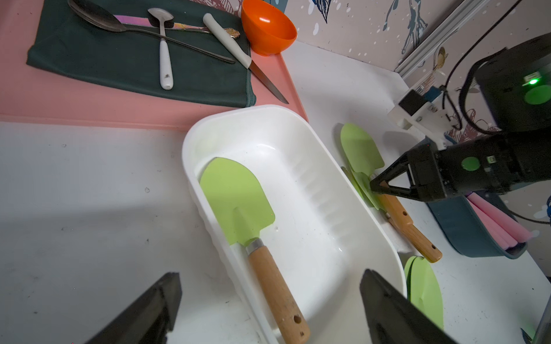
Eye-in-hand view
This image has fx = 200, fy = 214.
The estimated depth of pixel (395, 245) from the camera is 12.5 inches.
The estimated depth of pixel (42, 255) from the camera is 5.7 inches.
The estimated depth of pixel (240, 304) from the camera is 7.4 inches.
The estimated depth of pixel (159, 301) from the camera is 3.0 inches.
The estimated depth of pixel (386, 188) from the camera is 11.6 inches.
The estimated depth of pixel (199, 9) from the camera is 13.9 inches.
